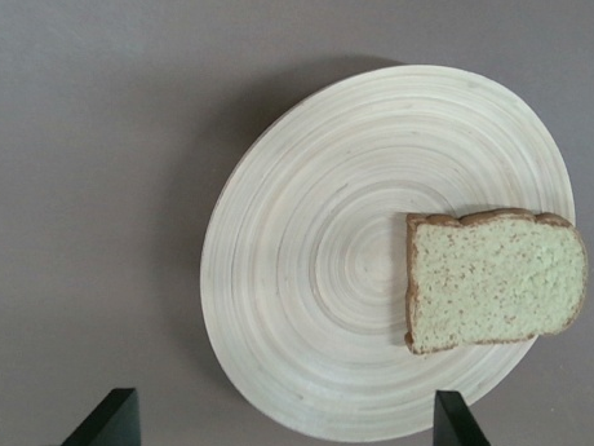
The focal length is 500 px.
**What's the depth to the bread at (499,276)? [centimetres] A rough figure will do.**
40

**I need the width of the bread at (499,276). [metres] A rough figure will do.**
0.14

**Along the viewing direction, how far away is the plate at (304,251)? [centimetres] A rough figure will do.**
38

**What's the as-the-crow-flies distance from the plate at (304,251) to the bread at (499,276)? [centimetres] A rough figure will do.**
16

